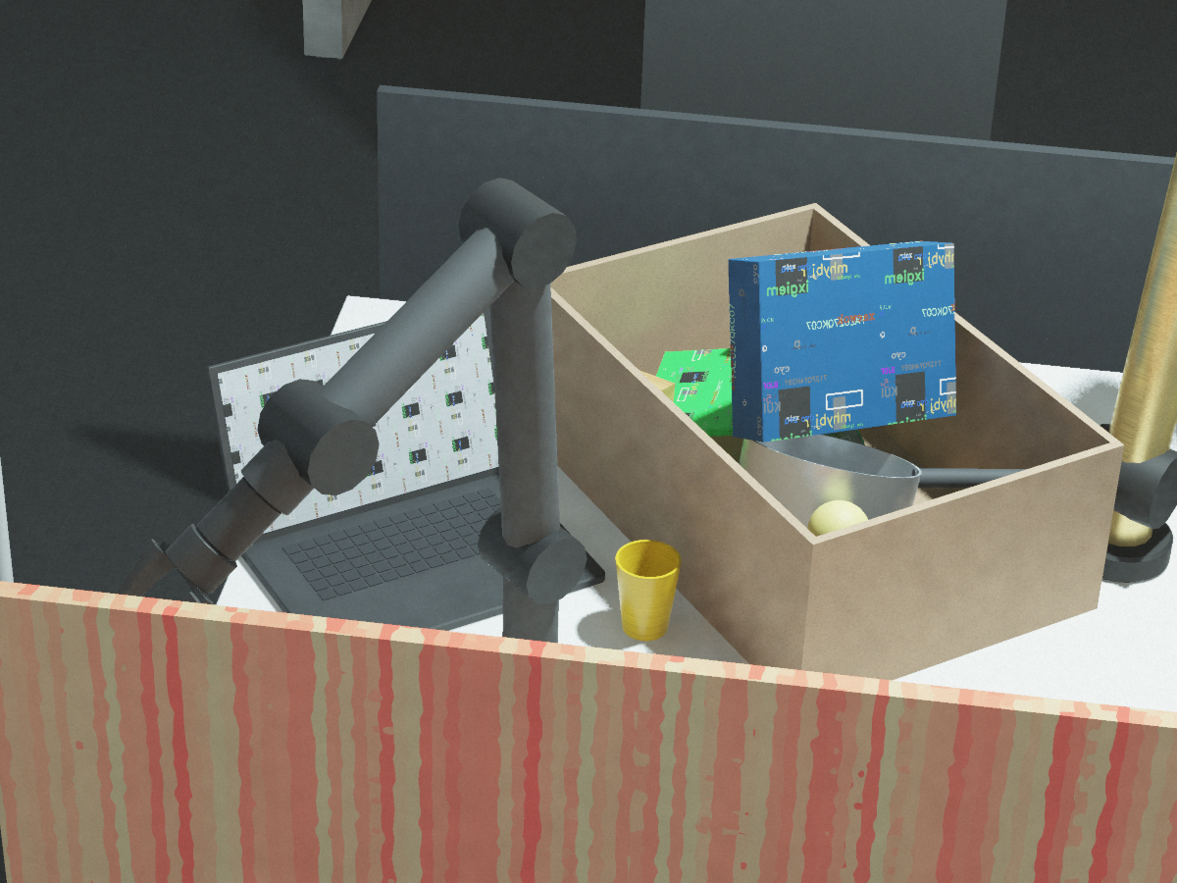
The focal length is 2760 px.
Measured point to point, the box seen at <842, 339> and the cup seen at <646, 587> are 0.35 m apart.
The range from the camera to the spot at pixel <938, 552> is 2.90 m.
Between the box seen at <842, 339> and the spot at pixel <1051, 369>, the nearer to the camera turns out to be the box seen at <842, 339>.
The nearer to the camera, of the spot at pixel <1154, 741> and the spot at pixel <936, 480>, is the spot at pixel <1154, 741>.
